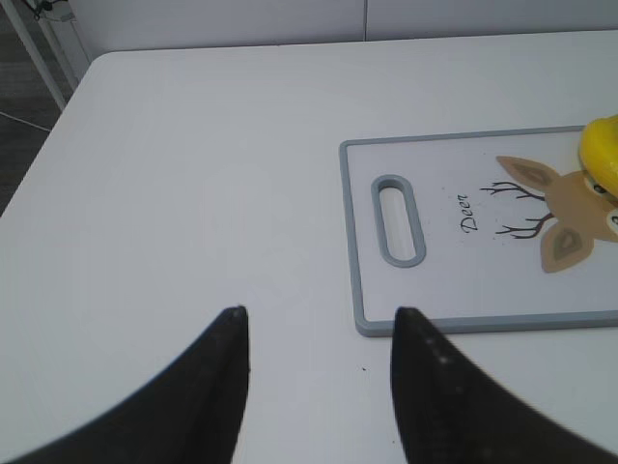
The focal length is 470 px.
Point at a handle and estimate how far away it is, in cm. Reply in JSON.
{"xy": [389, 181], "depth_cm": 47.7}
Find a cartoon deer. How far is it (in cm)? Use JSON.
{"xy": [584, 210], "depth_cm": 43.7}
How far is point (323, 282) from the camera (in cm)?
41.0
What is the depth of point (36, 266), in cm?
44.0
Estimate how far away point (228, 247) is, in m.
0.441
